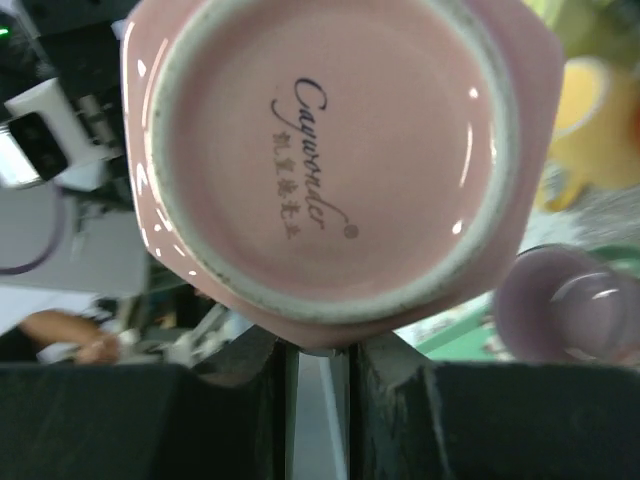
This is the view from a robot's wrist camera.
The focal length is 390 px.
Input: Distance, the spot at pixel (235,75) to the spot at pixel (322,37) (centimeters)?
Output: 2 cm
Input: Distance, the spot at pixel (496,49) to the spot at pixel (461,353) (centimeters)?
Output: 40 cm
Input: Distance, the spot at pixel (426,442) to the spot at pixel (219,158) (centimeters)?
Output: 6 cm
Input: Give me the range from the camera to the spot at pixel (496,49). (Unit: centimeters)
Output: 7 cm
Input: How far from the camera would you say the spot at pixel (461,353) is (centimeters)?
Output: 42 cm
